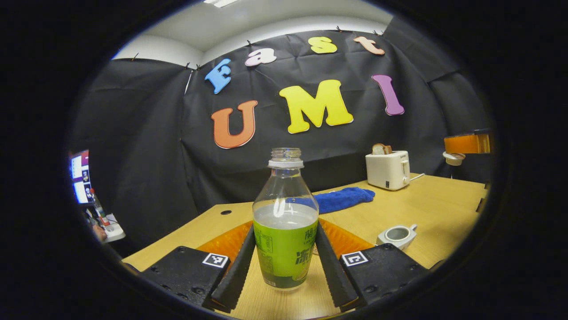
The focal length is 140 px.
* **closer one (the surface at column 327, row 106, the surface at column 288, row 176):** surface at column 288, row 176
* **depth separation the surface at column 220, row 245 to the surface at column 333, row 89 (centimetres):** 52
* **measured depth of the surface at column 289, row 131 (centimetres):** 62
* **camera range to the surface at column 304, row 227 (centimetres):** 9
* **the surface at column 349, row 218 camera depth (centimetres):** 32
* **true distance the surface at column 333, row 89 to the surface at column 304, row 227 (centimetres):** 73
